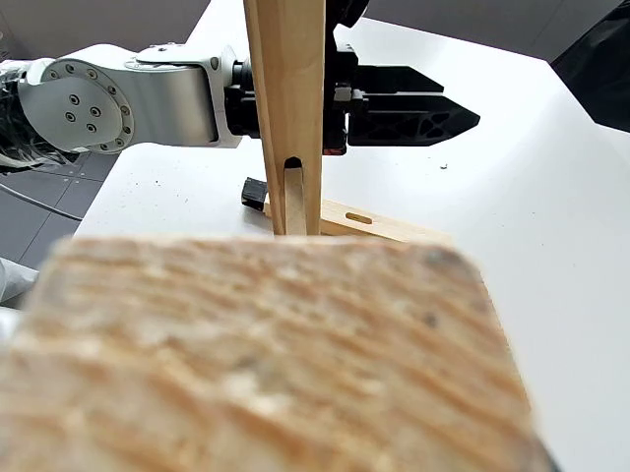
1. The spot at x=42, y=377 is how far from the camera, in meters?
0.055 m
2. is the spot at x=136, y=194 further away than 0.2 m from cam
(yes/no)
yes
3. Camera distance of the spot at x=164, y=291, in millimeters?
68 mm
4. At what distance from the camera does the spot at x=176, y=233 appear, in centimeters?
30.3 cm
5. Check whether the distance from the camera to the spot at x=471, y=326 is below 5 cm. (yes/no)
no
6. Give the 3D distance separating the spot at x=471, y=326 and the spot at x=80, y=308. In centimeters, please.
11.4 cm
